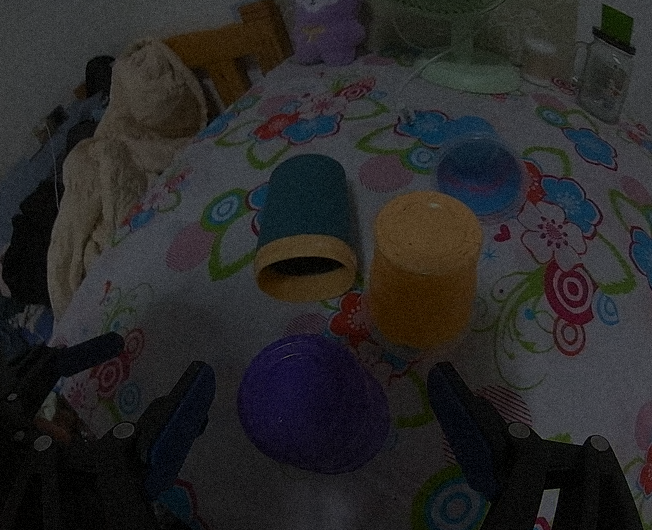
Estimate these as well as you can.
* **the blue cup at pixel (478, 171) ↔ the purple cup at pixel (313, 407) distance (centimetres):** 25.8
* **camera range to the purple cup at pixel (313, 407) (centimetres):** 10.5
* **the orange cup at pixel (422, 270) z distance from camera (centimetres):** 13.1
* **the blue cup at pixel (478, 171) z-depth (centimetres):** 26.2
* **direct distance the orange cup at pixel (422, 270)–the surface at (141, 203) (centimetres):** 37.2
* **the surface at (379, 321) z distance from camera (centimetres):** 18.3
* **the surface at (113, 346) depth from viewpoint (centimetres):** 18.0
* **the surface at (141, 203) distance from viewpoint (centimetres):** 35.5
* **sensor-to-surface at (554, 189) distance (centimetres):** 23.8
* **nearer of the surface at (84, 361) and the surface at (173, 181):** surface at (84, 361)
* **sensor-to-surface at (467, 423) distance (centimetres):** 7.9
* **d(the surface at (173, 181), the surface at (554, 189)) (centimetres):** 43.6
